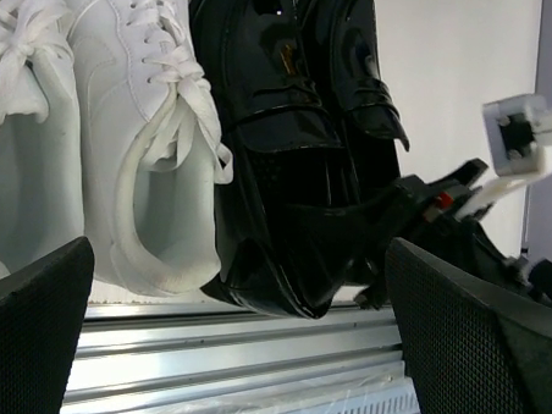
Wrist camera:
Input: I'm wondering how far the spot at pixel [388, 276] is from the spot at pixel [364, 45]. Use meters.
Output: I'd say 0.298 metres.
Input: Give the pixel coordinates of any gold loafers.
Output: I can't find the gold loafers in this picture.
